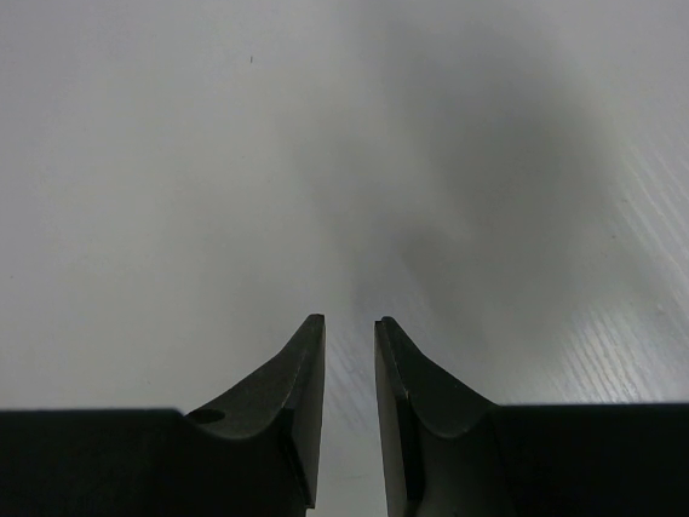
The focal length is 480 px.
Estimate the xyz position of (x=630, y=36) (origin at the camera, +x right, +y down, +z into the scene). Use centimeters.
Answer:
(9.6, -7.5, 15.6)

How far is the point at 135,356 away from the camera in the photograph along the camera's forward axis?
0.240 meters

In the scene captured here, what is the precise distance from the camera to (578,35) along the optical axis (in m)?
0.162

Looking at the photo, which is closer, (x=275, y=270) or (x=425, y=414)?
(x=425, y=414)

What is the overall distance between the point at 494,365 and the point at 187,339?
0.141 metres

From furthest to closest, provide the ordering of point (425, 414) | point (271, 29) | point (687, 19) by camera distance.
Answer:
point (271, 29) > point (687, 19) > point (425, 414)

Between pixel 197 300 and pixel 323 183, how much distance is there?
0.083 m

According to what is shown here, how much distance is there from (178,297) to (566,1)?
200 mm

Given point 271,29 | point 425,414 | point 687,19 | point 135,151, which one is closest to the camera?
point 425,414

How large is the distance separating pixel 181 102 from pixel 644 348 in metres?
0.214

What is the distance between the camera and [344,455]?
0.206 m

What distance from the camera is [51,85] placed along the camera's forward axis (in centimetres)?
24.3

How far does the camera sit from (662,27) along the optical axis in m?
0.153

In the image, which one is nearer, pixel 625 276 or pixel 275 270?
pixel 625 276

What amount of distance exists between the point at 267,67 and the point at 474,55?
8.6 centimetres

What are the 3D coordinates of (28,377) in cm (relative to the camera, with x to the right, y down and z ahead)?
(-17.5, 6.6, 26.7)

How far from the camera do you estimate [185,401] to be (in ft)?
0.759

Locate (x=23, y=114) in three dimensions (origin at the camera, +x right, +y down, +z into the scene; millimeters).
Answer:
(-167, -75, 251)

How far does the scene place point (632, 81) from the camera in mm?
157

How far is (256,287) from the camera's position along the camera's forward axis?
0.698 feet

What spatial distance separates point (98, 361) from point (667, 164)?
10.53 inches

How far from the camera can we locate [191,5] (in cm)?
21.1
